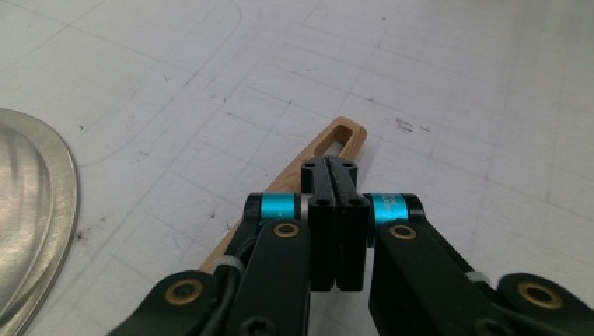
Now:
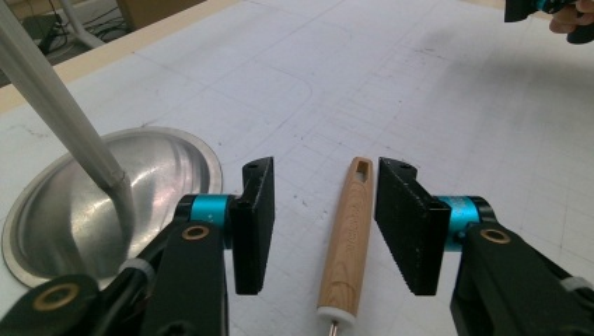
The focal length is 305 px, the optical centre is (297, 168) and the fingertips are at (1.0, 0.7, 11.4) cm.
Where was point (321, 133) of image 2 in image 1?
[258, 87]
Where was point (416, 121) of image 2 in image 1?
[413, 49]
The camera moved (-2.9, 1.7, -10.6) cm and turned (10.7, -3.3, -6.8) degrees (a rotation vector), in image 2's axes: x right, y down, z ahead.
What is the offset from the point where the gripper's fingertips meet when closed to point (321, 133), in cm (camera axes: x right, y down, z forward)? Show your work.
Match in image 1: (258, 87)
Lens distortion: small
Without the rotation = (258, 87) rotated by (-10.7, 3.3, 6.8) degrees = (283, 143)
Shift in x = 283 - 321 = -38 px
Pixels from centre = 283 - 297 = -14 px
Depth = (focal length · move right - pixels from centre · move ahead) / shift = (305 · (-2.9) - (-14) · (-10.6)) / (-38) = (-884.5 - 148.4) / (-38) = -1032.9 / (-38) = 27.2 cm
Right of the camera = (x - centre x) · depth / focal length = (321 - 297) · 27.2 / 305 = 2.1 cm
Down from the camera = (y - centre y) · depth / focal length = (133 - 168) · 27.2 / 305 = -3.1 cm
Offset = (right, down, depth) - fingertips = (2.1, -3.1, 27.2) - (1.0, 0.7, 11.4) = (1.1, -3.8, 15.8) cm
Between the fingers? no
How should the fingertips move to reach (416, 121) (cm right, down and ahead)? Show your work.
Match in image 1: (413, 49)
Lens distortion: small
Without the rotation = (413, 49) rotated by (-10.7, 3.3, 6.8) degrees = (437, 124)
Shift in x = 437 - 416 = 21 px
Pixels from centre = 437 - 297 = 140 px
Depth = (focal length · move right - pixels from centre · move ahead) / shift = (305 · (-2.9) - 140 · (-10.6)) / 21 = (-884.5 - (-1484)) / 21 = 599.5 / 21 = 28.5 cm
Right of the camera = (x - centre x) · depth / focal length = (416 - 297) · 28.5 / 305 = 11.1 cm
Down from the camera = (y - centre y) · depth / focal length = (121 - 168) · 28.5 / 305 = -4.4 cm
Offset = (right, down, depth) - fingertips = (11.1, -4.4, 28.5) - (1.0, 0.7, 11.4) = (10.1, -5.1, 17.1) cm
Between the fingers? no
